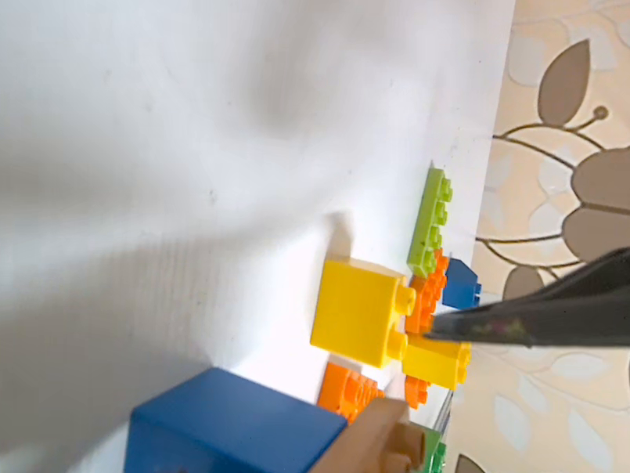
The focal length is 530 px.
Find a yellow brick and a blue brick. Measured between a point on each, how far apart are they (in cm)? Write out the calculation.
Yellow brick: at (364, 299), depth ≈ 19.3 cm
Blue brick: at (223, 430), depth ≈ 10.9 cm
Difference in the image plane ≈ 4.3 cm
Depth difference = 19.3 - 10.9 = 8.4 cm
Total distance = √(difference in the image plane² + depth difference²) = √(4.3² + 8.4²) = 9.4 cm
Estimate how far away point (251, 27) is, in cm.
11.9
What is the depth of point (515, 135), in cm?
74.0
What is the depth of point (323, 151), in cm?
17.9
